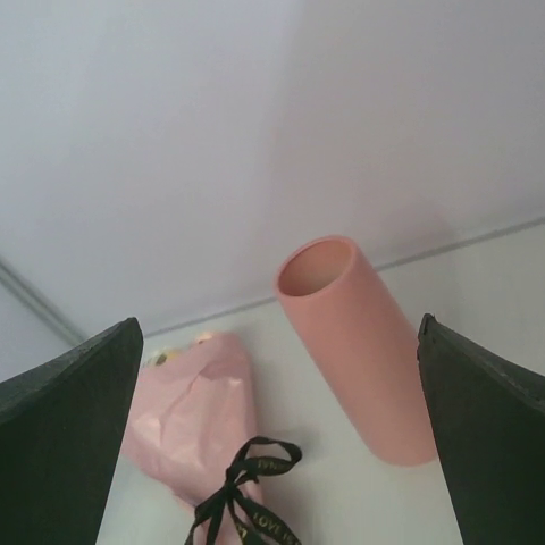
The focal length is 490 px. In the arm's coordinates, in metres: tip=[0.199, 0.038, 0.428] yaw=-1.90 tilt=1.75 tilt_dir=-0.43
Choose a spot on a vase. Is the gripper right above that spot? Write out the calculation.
Vase: pixel (351, 324)
Where the gripper would land: below the picture
Gap right in the picture ≈ -0.043 m
Gap up in the picture ≈ 0.203 m
Picture right, in the arm's axes = (cos(yaw), sin(yaw)) = (cos(-1.90), sin(-1.90)) = (-0.323, -0.946)
Picture up, in the arm's axes = (-sin(yaw), cos(yaw)) = (0.946, -0.323)
Move = gap right · picture right + gap up · picture up = -0.043 · (-0.323, -0.946) + 0.203 · (0.946, -0.323) = (0.206, -0.025) m
Goal = tip + move = (0.199, 0.038) + (0.206, -0.025) = (0.405, 0.013) m
Length of the move = √(0.206² + (-0.025)²) = 0.208 m
Lined up (within 0.02 m)? 0.208 ≥ 0.02, so no
